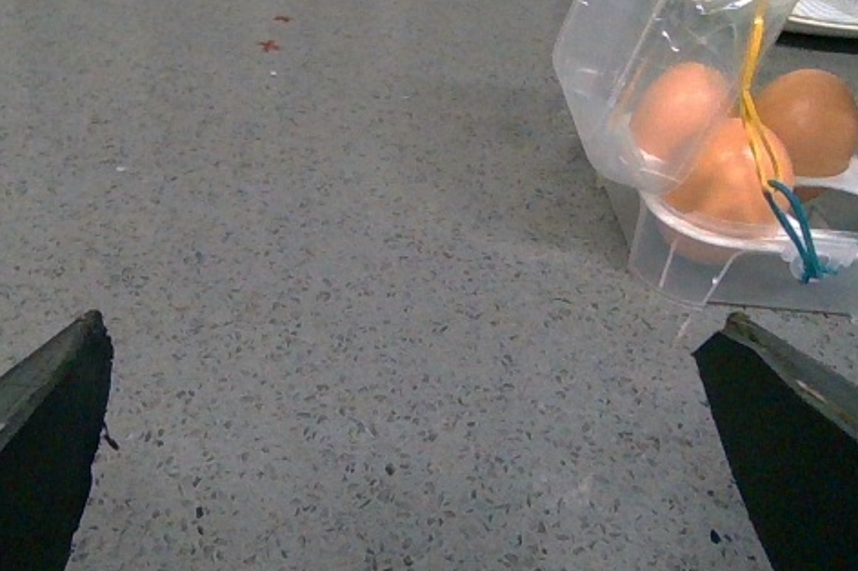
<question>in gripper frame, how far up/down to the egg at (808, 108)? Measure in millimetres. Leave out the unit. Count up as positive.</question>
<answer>-42</answer>
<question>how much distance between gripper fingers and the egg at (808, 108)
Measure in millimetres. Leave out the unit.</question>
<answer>247</answer>
